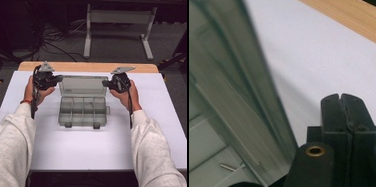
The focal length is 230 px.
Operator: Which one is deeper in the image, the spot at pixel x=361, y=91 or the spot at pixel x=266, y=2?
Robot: The spot at pixel x=266, y=2
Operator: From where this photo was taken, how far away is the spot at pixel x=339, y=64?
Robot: Approximately 25.7 cm
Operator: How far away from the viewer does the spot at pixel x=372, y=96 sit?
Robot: Approximately 22.2 cm
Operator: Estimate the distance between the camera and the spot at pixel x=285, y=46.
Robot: Approximately 29.0 cm
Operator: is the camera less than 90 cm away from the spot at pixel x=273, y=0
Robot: Yes
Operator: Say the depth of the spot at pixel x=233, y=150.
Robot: Approximately 20.4 cm
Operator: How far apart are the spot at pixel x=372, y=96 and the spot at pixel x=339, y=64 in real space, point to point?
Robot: Approximately 5.6 cm
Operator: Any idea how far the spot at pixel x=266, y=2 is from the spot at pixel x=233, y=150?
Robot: Approximately 24.9 cm
